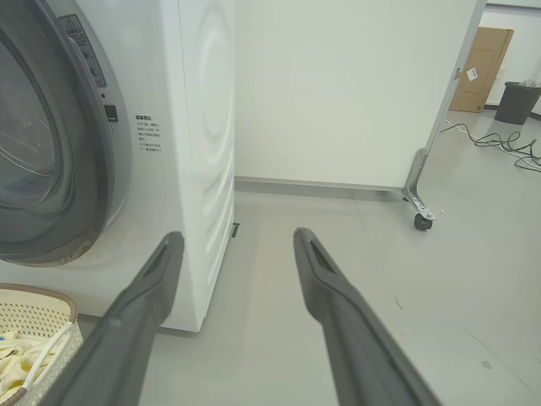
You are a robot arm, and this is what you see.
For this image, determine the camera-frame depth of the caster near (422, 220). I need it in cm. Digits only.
94.3
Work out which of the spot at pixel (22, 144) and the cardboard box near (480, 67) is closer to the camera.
spot at pixel (22, 144)
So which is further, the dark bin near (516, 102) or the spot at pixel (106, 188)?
dark bin near (516, 102)
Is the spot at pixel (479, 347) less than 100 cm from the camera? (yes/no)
Yes
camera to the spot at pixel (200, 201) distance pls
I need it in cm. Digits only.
46.7
